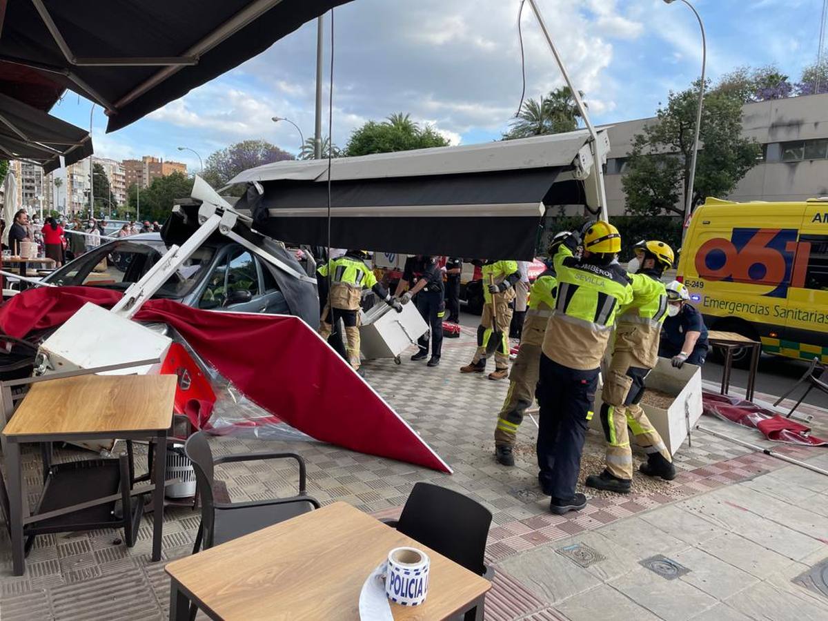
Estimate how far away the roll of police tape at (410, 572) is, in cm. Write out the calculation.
Endpoints: (407, 546), (407, 606)
True span ~ 18.3 cm
Span in the image = 606 - 546 = 60 px
Focal length ~ 570 px
Depth = focal length * true span / span in the image = 570 * 18.3 / 60 = 173.8 cm
